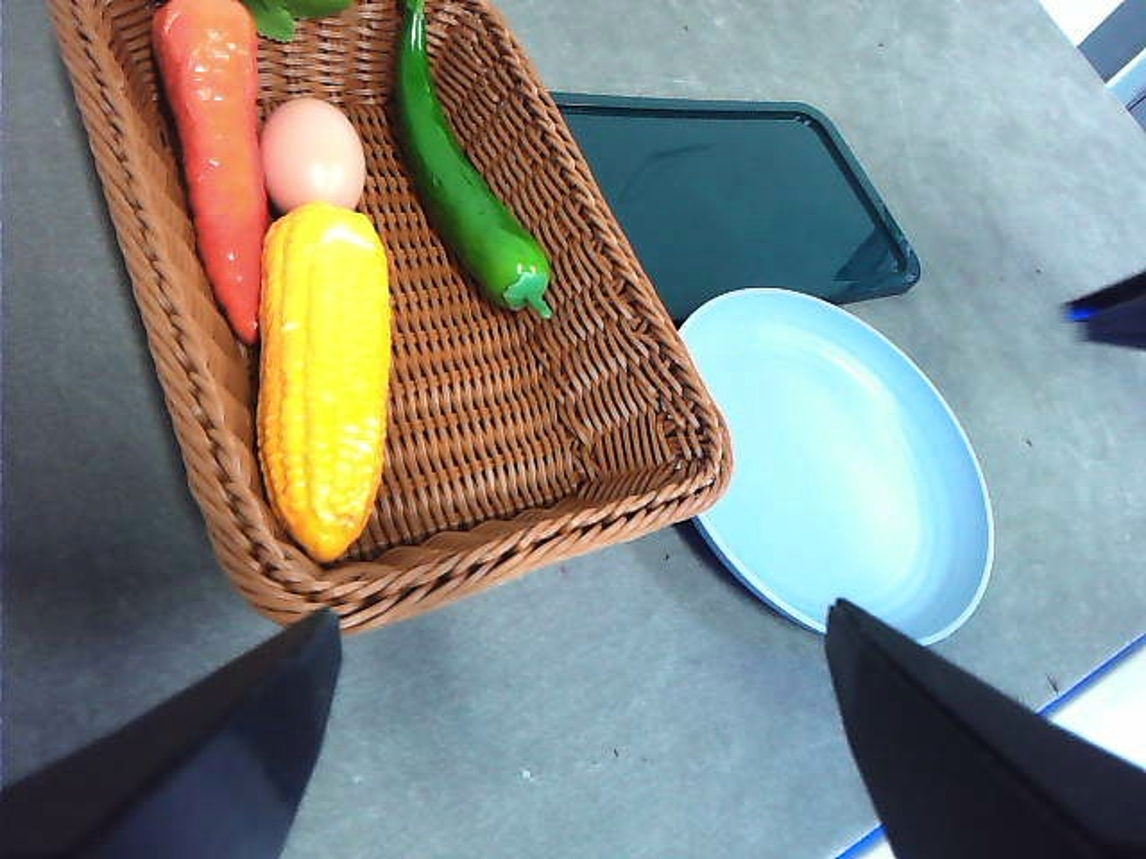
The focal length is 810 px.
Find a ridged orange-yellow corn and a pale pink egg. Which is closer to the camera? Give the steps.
Ridged orange-yellow corn: pixel (323, 376), depth: about 27.6 cm
Pale pink egg: pixel (312, 154), depth: about 33.3 cm
Depths: 27.6 < 33.3
Closer to the camera: ridged orange-yellow corn
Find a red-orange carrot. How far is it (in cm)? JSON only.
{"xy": [215, 144], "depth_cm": 31.3}
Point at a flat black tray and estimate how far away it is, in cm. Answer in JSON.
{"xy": [736, 187], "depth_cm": 52.4}
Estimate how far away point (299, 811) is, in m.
0.26
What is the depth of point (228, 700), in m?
0.09
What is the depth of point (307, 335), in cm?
27.9
